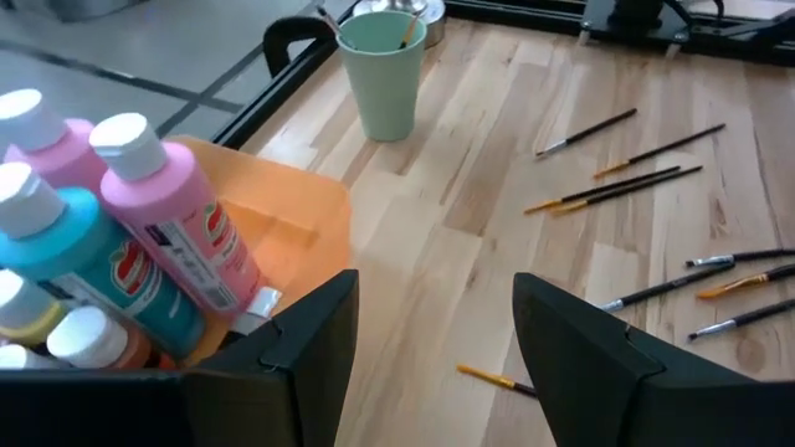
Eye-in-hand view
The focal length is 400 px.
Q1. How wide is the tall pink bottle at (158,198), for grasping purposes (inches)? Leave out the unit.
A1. 1.9

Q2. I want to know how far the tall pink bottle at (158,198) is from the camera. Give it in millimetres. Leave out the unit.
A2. 203

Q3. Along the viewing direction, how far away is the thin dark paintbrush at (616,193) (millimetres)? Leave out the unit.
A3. 366

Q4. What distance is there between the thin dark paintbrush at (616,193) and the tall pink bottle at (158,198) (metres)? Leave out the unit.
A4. 0.360

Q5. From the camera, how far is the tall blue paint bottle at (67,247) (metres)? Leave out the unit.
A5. 0.189

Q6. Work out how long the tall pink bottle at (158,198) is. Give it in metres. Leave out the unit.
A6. 0.146

